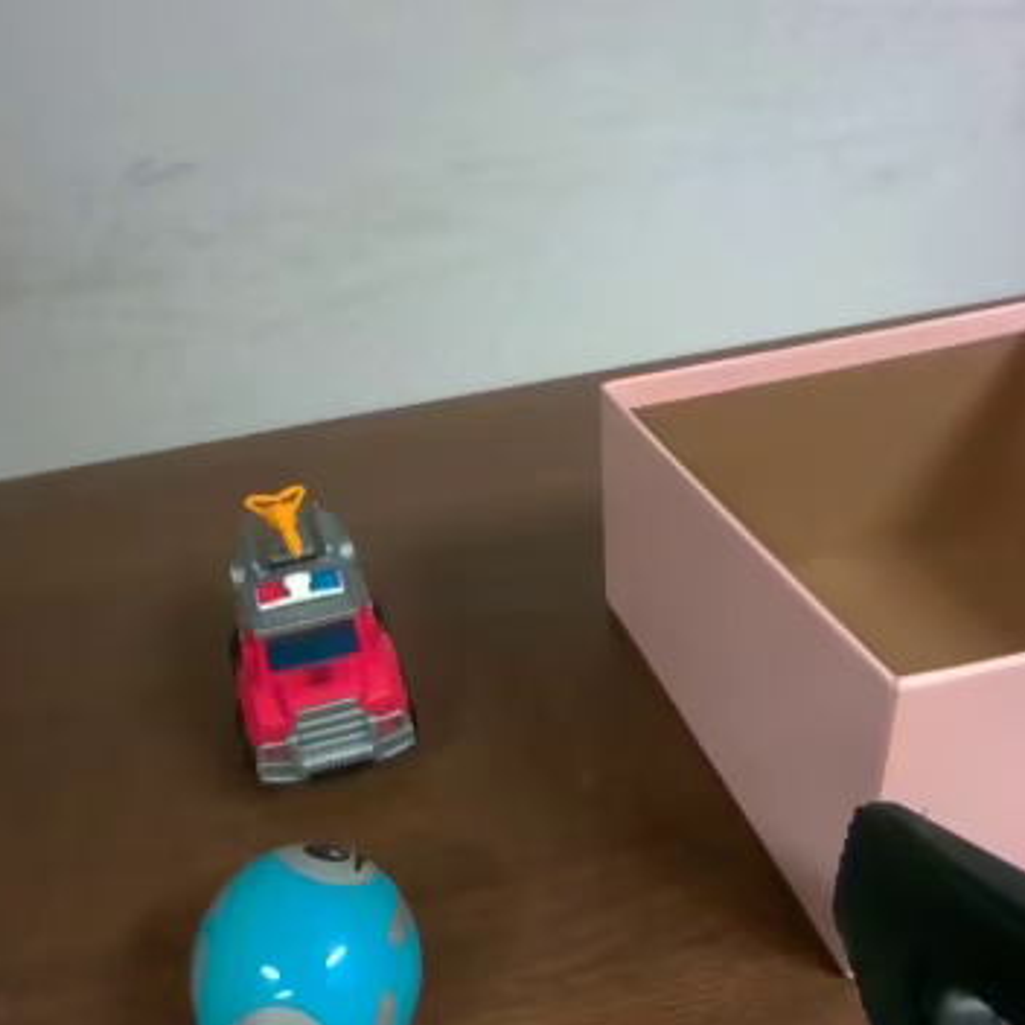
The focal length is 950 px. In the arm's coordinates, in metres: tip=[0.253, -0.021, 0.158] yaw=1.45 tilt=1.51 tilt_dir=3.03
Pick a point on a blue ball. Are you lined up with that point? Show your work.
Blue ball: pixel (304, 947)
Spot straight below the gripper: below the image
Error right in the image ≈ -0.037 m
Error up in the image ≈ 0.081 m
Image right, in the arm's axes = (cos(yaw), sin(yaw)) = (cos(1.45), sin(1.45)) = (0.121, 0.993)
Image up, in the arm's axes = (-sin(yaw), cos(yaw)) = (-0.993, 0.121)
Move = error right × image right + error up × image up = -0.037 × (0.121, 0.993) + 0.081 × (-0.993, 0.121) = (-0.085, -0.027) m
New position = tip + move = (0.253, -0.021) + (-0.085, -0.027) = (0.168, -0.048) m
Length of the move = √((-0.085)² + (-0.027)²) = 0.089 m
Lined up (within 0.02 m)? 0.089 ≥ 0.02, so no
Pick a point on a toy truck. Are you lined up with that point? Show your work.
Toy truck: pixel (313, 668)
Spot straight below the gripper: below the image
Error right in the image ≈ -0.048 m
Error up in the image ≈ 0.201 m
Image right, in the arm's axes = (cos(yaw), sin(yaw)) = (cos(1.45), sin(1.45)) = (0.121, 0.993)
Image up, in the arm's axes = (-sin(yaw), cos(yaw)) = (-0.993, 0.121)
Move = error right × image right + error up × image up = -0.048 × (0.121, 0.993) + 0.201 × (-0.993, 0.121) = (-0.205, -0.023) m
New position = tip + move = (0.253, -0.021) + (-0.205, -0.023) = (0.048, -0.044) m
Length of the move = √((-0.205)² + (-0.023)²) = 0.206 m
Lined up (within 0.02 m)? 0.206 ≥ 0.02, so no
